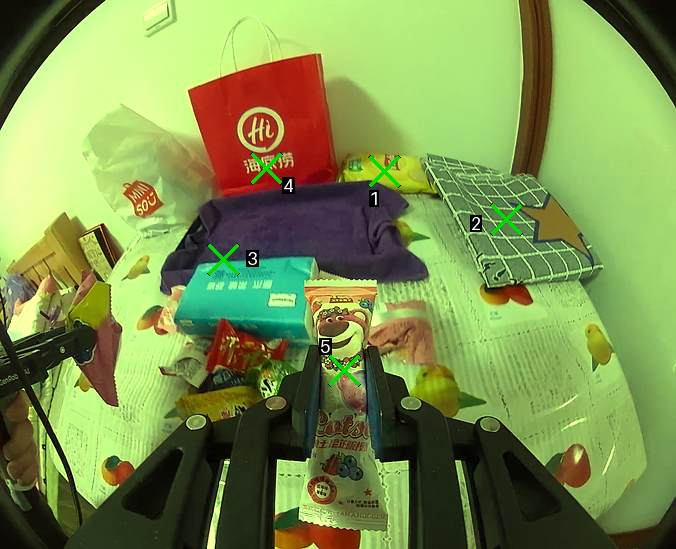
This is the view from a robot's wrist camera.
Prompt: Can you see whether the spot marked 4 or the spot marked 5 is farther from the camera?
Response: the spot marked 4

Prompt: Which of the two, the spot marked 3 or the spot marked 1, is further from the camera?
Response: the spot marked 1

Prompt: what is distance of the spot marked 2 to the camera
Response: 362 millimetres

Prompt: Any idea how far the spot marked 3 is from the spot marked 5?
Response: 339 millimetres

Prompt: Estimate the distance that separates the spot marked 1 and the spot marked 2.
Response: 238 millimetres

